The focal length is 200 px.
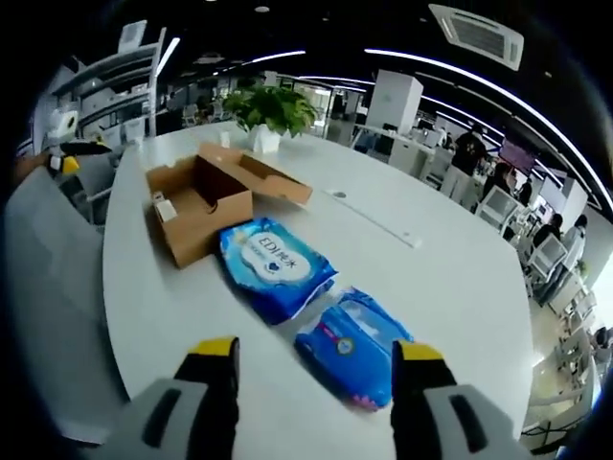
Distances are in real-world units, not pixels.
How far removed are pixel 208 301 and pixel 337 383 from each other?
0.195 metres

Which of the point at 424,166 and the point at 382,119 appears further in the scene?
the point at 382,119

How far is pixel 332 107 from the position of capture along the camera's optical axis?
17.353 ft

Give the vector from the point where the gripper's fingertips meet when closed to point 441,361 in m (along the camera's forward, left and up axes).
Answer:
(-0.056, -0.049, 0.000)

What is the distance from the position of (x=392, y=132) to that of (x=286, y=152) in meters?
3.345

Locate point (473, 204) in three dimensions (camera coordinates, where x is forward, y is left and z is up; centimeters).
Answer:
(197.5, -203.7, 54.5)

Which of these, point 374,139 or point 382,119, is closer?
point 374,139

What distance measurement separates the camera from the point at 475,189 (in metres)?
1.900

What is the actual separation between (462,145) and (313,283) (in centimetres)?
279.6

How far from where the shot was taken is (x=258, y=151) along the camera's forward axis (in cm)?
75.7

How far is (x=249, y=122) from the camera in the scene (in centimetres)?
57.5

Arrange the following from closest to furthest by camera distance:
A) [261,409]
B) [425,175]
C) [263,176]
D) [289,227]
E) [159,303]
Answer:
[261,409]
[159,303]
[289,227]
[263,176]
[425,175]

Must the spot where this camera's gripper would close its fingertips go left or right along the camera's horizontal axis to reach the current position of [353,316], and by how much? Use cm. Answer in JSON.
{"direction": "right", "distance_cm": 2.9}

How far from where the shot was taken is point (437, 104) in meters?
4.467

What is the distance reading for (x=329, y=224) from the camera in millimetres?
428

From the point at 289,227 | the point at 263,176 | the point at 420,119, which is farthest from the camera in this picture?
the point at 420,119

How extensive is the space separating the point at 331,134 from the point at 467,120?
4.596 metres

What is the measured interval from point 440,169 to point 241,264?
317.9cm

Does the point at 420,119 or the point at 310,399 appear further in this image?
the point at 420,119

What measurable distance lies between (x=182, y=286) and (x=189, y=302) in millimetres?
33

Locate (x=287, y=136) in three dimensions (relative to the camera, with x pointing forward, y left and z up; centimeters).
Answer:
(109.0, 16.8, 67.1)

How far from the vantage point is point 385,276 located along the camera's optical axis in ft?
1.112

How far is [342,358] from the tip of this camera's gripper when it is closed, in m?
0.076

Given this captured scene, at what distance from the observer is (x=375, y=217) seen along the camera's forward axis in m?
0.494

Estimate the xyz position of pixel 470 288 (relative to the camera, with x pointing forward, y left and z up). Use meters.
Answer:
(0.351, -0.351, -0.095)

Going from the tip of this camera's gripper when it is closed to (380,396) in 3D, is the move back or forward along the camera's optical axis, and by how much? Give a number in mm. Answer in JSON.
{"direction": "forward", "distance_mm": 23}

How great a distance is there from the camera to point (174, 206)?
1.258 feet
